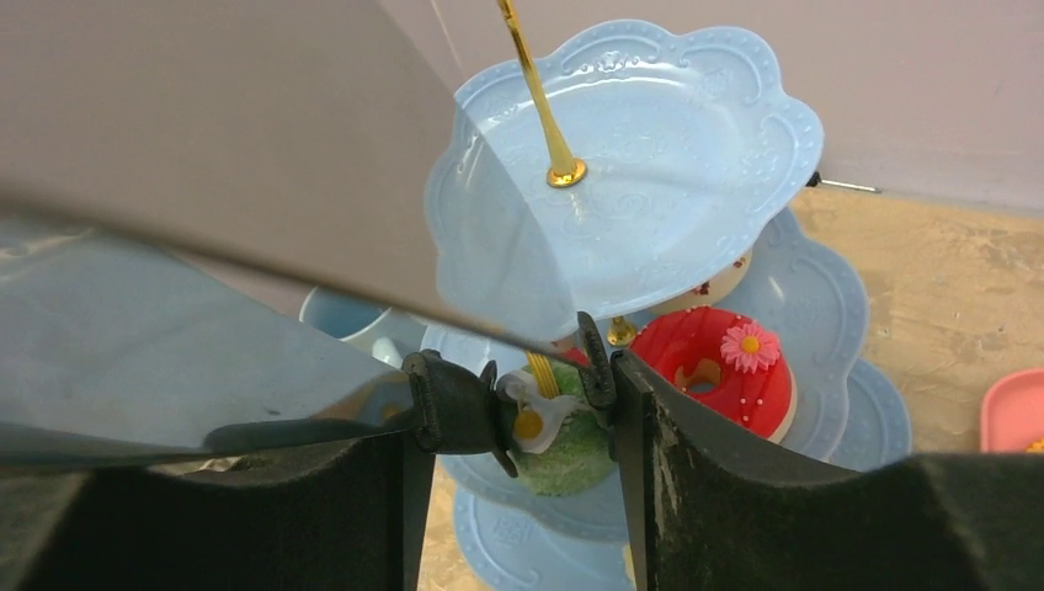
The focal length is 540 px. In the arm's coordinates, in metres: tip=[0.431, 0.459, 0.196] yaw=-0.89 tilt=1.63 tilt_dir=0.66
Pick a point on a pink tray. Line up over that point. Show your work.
Pink tray: at (1012, 403)
Going straight down, the gripper lands at: (526, 359)
Error right in the image ≈ 0.199 m
Error up in the image ≈ 0.056 m (as if seen from straight overhead; perspective puts the point's pixel below the landing spot)
Image right, in the arm's axes = (cos(yaw), sin(yaw)) = (cos(-0.89), sin(-0.89)) = (0.629, -0.777)
Image up, in the arm's axes = (-sin(yaw), cos(yaw)) = (0.777, 0.629)
Move = error right · image right + error up · image up = 0.199 · (0.629, -0.777) + 0.056 · (0.777, 0.629) = (0.169, -0.119) m
New position = tip + move = (0.431, 0.459) + (0.169, -0.119) = (0.600, 0.340) m
Length of the move = √(0.169² + (-0.119)²) = 0.207 m
Lined up before the move (within 0.02 m)? 0.207 ≥ 0.02, so no
